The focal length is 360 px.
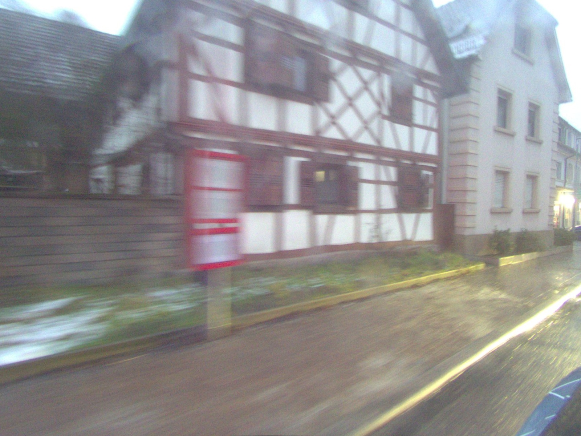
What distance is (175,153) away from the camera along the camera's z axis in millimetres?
5826

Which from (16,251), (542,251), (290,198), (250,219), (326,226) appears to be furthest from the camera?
(542,251)

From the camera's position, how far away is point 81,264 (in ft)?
17.2

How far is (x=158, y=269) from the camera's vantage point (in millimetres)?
5927

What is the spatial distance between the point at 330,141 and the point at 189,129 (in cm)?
324

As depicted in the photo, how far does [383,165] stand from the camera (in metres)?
9.33

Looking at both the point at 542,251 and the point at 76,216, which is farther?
the point at 542,251

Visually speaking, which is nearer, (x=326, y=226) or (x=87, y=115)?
(x=87, y=115)

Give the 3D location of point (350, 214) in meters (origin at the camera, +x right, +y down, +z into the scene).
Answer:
(1.40, -0.08, 8.56)

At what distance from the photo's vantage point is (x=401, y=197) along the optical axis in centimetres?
970

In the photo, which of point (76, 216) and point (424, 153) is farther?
point (424, 153)

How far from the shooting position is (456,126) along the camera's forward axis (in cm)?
1165

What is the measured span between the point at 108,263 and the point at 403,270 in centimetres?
562

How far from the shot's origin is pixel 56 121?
5679 mm

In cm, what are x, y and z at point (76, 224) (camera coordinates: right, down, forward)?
(-318, 9, 520)

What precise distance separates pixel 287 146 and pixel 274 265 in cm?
237

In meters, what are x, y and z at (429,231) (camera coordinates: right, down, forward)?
(4.00, 0.38, 10.64)

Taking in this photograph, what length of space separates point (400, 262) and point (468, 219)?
14.1 ft

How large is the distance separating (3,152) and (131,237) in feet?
6.55

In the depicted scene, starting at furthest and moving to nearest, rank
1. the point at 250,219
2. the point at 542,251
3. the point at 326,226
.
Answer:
the point at 542,251 > the point at 326,226 > the point at 250,219

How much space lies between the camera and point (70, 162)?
251 inches

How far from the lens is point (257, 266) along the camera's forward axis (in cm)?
681

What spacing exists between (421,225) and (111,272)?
26.6 feet
